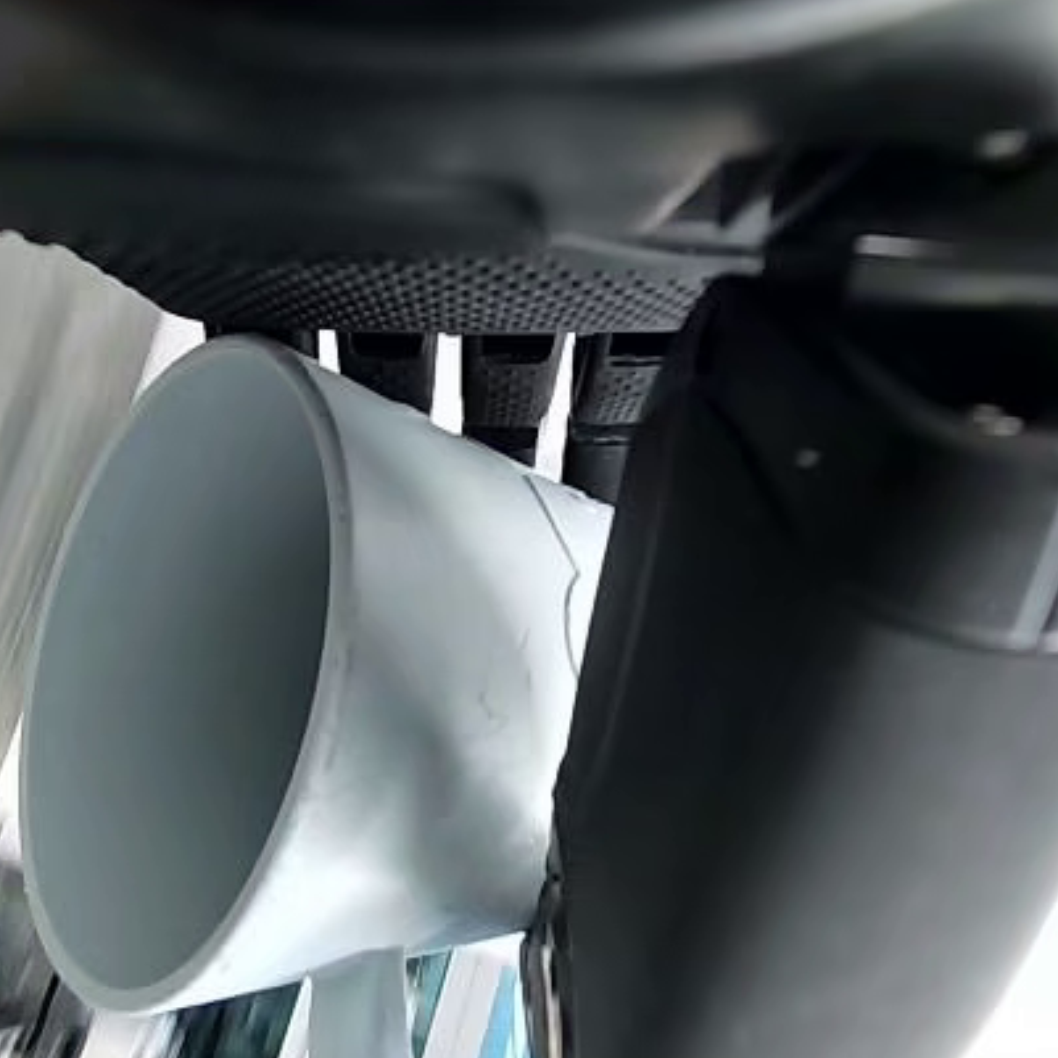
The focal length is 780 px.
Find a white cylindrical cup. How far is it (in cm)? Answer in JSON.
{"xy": [352, 708], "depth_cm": 7.1}
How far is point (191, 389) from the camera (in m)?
0.102
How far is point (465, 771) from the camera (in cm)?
8.0
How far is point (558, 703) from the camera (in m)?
0.091
